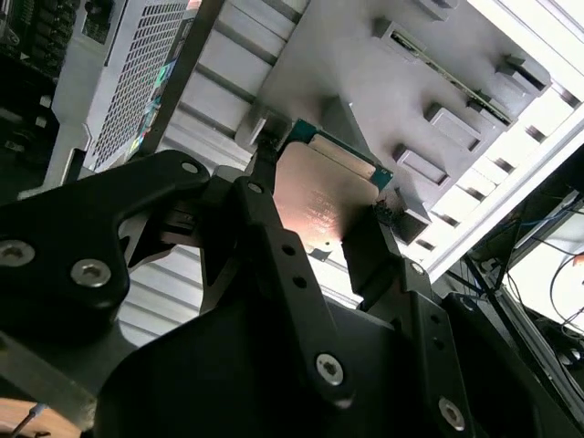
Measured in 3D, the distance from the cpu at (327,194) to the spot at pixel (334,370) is 3.5 in.
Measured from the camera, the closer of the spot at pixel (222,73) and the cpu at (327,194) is the cpu at (327,194).
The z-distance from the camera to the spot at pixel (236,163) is 14.7 in.
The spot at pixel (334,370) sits 2.5 in from the camera.
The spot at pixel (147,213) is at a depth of 3.5 in.
